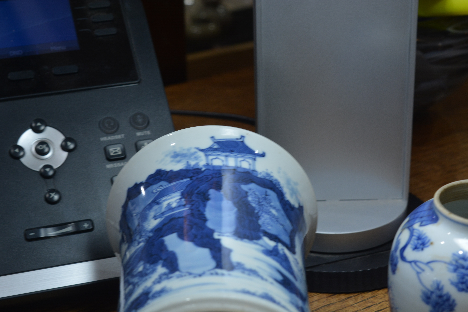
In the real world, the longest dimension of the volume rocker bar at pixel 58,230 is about 39mm.
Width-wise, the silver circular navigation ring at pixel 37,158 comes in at 31mm.
